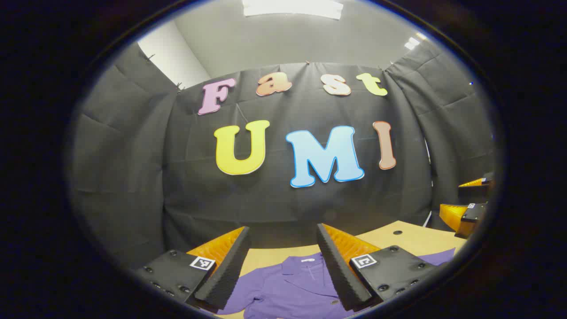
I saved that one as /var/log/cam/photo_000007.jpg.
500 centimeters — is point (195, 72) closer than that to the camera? Yes
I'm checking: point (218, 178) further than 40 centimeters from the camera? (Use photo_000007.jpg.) Yes
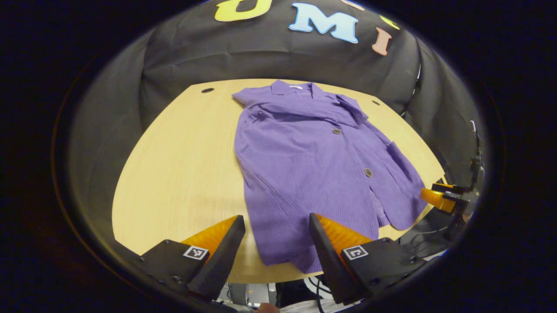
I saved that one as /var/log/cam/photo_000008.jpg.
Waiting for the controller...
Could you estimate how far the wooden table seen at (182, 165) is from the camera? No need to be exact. 22 centimeters
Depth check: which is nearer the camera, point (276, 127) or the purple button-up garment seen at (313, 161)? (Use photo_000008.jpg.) The purple button-up garment seen at (313, 161)
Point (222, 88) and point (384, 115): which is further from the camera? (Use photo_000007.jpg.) Point (222, 88)
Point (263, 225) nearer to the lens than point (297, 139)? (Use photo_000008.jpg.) Yes
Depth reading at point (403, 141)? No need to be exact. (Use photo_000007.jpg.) 65 centimeters
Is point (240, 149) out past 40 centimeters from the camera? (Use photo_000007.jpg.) Yes
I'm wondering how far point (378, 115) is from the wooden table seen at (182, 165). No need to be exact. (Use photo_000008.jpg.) 72 centimeters
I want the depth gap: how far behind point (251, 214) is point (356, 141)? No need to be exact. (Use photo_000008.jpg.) 13 centimeters
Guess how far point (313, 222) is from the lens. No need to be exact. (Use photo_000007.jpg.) 65 centimeters
